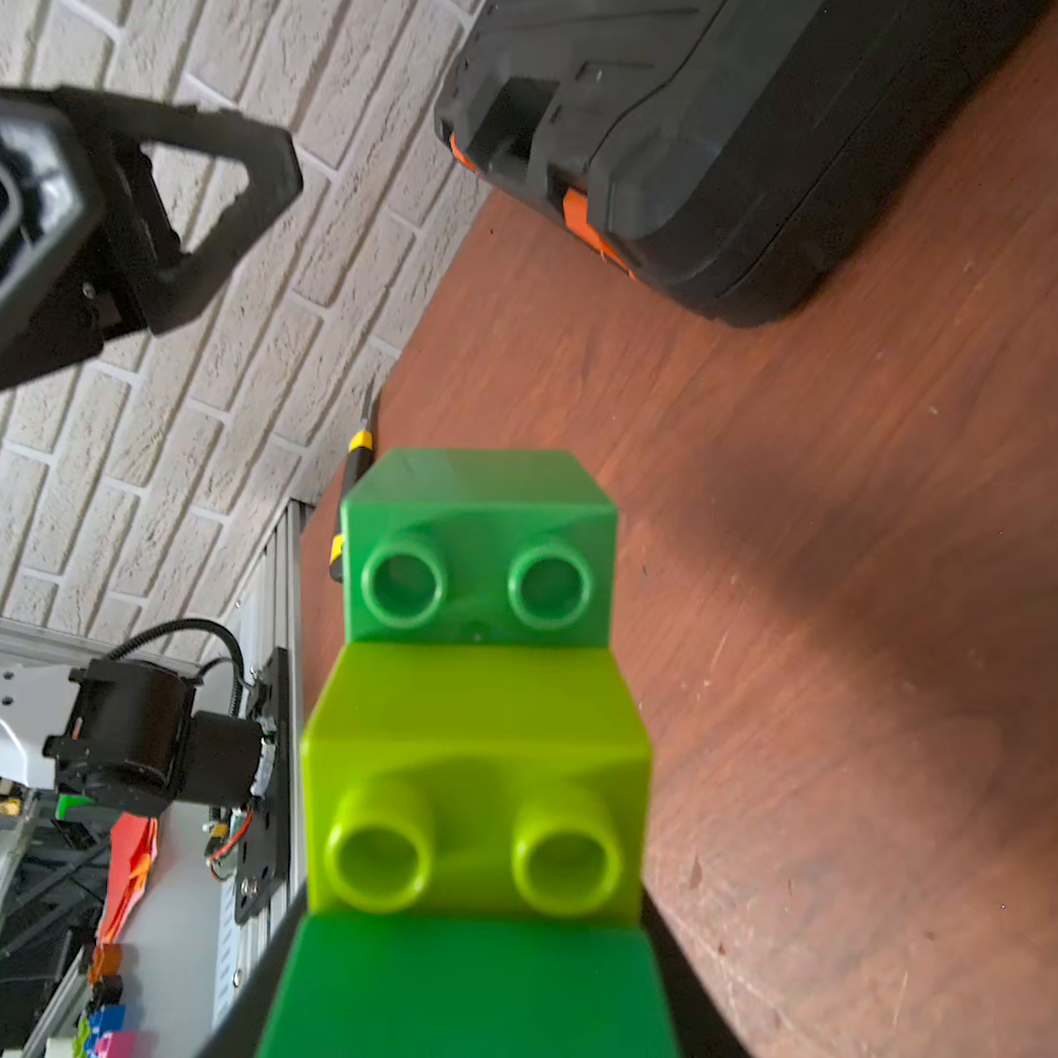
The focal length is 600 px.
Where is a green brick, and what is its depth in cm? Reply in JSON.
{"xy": [482, 535], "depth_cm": 8.8}
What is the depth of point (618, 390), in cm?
28.3
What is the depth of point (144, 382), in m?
0.593
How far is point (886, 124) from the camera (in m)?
0.173
